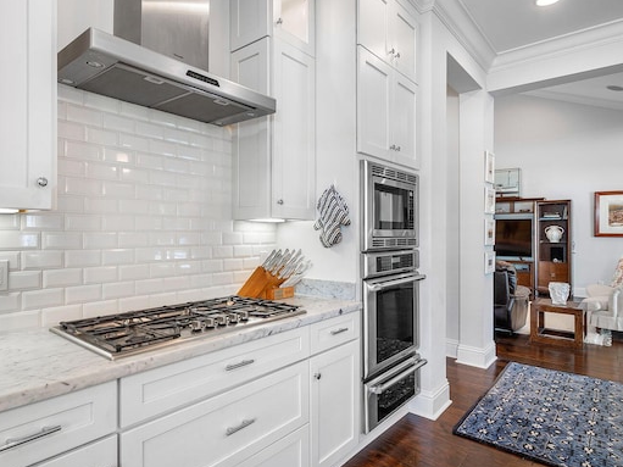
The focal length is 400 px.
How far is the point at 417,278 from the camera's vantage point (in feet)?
9.46

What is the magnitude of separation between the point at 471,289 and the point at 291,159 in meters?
2.76

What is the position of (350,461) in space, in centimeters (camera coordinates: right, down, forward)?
(22, 134, 238)

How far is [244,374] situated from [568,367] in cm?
381

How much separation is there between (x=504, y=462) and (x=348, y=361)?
1133 mm

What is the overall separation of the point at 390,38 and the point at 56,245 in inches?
92.5

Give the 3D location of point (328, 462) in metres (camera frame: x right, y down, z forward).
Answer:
(0.08, 1.20, 2.10)

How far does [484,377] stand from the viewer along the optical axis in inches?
152

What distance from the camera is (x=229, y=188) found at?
241cm

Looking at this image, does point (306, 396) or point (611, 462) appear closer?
point (306, 396)

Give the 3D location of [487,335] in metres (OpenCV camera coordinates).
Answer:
(1.79, 1.06, 4.28)

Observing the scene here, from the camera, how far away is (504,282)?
508 cm

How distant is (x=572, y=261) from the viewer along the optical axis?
27.8ft

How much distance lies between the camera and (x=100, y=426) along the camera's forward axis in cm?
113

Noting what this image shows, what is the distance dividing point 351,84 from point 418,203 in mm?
1050

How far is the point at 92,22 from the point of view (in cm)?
174

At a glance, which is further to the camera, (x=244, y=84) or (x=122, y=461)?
(x=244, y=84)

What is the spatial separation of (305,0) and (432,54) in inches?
43.6

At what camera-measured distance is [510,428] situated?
111 inches

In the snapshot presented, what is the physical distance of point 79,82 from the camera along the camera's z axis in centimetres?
161

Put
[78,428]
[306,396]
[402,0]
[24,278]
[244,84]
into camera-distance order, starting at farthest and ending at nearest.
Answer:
1. [402,0]
2. [244,84]
3. [306,396]
4. [24,278]
5. [78,428]

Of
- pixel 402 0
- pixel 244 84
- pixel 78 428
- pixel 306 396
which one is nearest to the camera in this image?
pixel 78 428

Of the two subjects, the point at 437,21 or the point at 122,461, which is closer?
the point at 122,461
